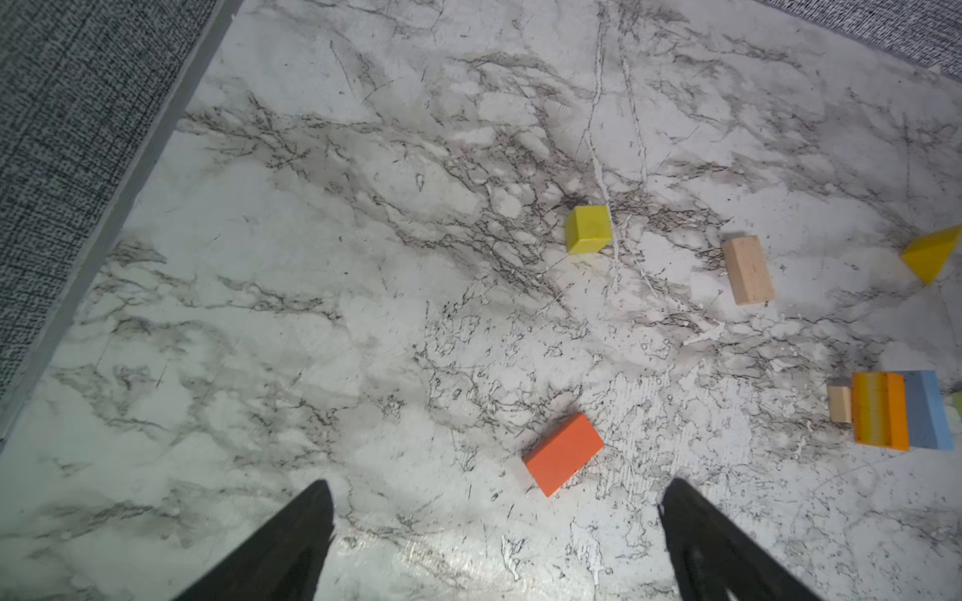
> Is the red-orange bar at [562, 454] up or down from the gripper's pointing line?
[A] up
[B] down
[B] down
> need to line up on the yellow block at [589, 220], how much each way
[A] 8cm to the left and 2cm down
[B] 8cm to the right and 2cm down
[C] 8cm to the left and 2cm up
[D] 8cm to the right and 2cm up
[D] 8cm to the right and 2cm up
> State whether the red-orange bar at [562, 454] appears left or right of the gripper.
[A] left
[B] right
[B] right
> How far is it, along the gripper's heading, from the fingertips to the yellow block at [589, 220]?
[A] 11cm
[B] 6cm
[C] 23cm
[C] 23cm
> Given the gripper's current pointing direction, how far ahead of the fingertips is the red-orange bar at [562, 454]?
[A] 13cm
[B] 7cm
[A] 13cm
